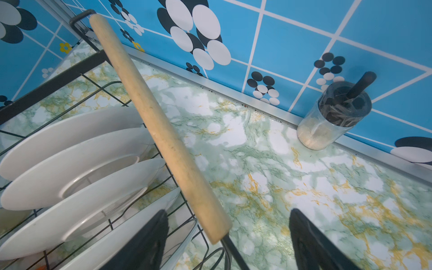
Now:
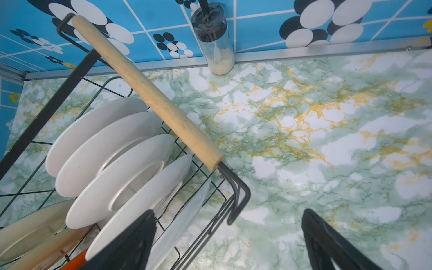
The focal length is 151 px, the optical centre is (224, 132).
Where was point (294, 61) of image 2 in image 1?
[403, 178]
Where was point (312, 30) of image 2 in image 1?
out of view
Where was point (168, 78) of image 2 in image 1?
[244, 119]
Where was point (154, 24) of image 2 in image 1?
[264, 65]
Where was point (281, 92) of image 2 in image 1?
[379, 208]
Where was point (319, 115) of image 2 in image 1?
[423, 264]
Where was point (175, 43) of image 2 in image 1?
[269, 88]
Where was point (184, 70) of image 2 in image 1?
[265, 119]
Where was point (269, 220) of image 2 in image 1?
out of view
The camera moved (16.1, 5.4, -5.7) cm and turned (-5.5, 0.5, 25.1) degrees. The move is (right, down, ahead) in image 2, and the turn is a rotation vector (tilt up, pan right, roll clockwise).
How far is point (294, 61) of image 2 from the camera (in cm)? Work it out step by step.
In image 1: (403, 178)
Lens distortion: small, but non-square pixels can throw off triangulation
Depth ~ 33.2 cm
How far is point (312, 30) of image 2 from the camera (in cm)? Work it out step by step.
In image 1: out of view, so can't triangulate
Depth ~ 31.4 cm
